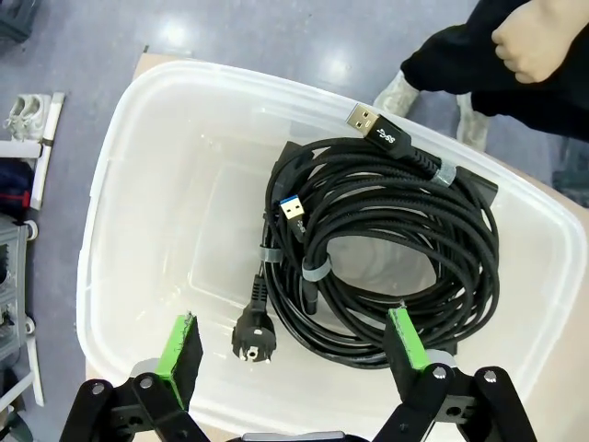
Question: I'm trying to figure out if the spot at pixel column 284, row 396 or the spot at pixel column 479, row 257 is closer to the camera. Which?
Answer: The spot at pixel column 479, row 257.

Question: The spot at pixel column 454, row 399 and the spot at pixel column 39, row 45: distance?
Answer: ~184.0 cm.

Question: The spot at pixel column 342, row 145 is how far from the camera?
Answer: ~17.0 cm.

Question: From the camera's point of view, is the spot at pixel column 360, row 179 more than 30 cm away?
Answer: Nope.

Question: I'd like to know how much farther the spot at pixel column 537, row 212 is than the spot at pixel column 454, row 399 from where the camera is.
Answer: ~9.9 cm.

